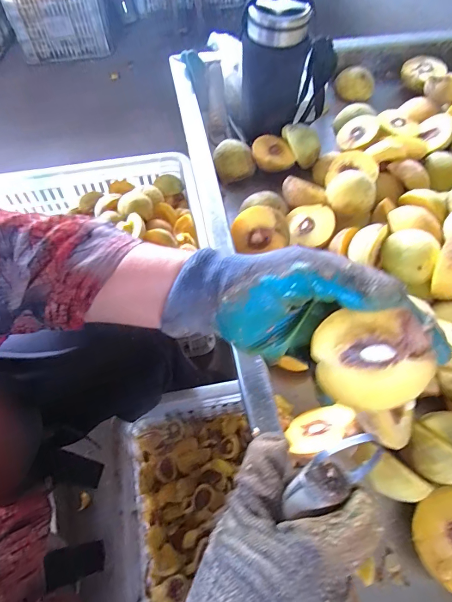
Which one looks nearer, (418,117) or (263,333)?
(263,333)

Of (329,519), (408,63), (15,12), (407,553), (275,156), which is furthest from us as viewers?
(15,12)

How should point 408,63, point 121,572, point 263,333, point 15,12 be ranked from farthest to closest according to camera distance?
point 15,12, point 408,63, point 121,572, point 263,333

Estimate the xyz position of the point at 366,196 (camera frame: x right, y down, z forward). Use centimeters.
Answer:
(16.9, -12.6, 43.3)

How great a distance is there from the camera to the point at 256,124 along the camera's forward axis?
0.557 m

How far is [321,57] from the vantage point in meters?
0.463

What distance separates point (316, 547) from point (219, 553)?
0.158ft

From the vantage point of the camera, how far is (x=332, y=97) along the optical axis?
65.3cm

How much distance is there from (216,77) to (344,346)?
53.8cm

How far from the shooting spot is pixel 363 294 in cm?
19.7

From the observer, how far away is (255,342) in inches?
9.74

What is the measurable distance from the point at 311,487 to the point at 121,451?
34.5 cm

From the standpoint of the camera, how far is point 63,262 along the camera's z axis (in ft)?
0.802

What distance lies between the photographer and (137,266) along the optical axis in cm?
24.7

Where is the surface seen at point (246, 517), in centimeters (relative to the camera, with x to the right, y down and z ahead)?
(1.0, 10.9, 18.4)

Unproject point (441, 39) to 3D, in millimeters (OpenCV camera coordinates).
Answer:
(391, -477, 655)

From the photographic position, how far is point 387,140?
1.620 ft

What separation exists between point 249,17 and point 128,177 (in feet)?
1.353

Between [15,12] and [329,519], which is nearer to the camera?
[329,519]

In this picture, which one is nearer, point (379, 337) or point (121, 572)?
point (379, 337)

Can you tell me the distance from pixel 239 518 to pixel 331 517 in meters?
0.045

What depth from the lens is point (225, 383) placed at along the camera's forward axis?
0.513 m

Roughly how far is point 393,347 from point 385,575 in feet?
0.755
